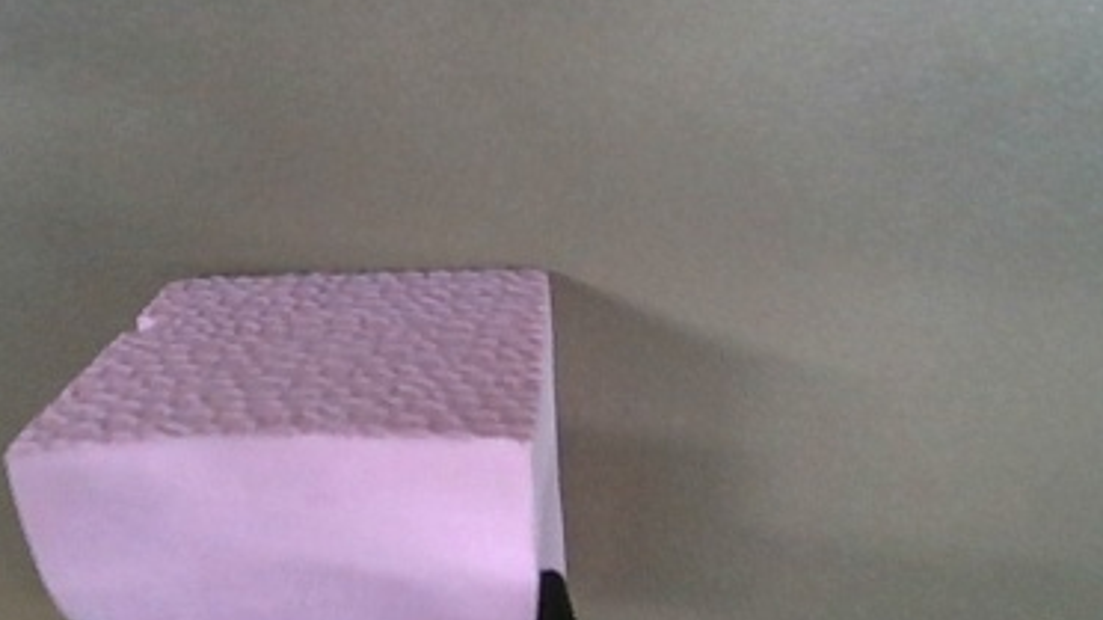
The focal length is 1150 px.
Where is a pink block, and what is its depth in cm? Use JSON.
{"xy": [292, 490], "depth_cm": 12.1}
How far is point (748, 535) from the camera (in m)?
0.18
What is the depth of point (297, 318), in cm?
15.8
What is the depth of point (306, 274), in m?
0.18
